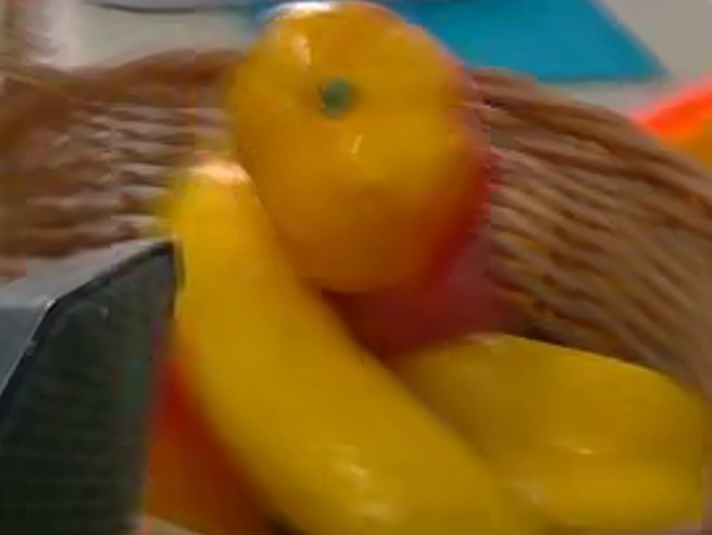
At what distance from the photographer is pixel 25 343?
0.07 meters

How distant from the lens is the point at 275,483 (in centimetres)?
21.2

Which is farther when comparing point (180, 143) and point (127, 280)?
point (180, 143)

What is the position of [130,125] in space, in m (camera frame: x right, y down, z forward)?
(-0.056, -0.035, 0.262)

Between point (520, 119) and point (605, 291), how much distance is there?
0.177 ft

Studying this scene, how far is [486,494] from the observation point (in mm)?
208

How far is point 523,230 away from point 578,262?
19 mm

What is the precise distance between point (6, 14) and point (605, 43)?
1.487 feet

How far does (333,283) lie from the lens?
0.24 metres

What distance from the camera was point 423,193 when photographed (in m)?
0.23

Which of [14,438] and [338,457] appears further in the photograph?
[338,457]

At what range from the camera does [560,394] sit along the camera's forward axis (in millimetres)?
241

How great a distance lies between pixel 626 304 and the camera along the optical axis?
10.84 inches

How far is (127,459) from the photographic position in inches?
3.42

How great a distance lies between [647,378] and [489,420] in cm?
3.9

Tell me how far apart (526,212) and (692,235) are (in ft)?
0.16

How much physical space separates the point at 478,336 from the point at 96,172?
10.2cm

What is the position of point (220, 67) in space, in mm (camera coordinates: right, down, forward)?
(-35, -52, 272)

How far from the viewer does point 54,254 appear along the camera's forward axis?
25.4cm

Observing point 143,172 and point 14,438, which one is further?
point 143,172

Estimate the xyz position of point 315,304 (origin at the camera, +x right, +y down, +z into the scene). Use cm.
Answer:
(-0.9, 0.8, 23.7)
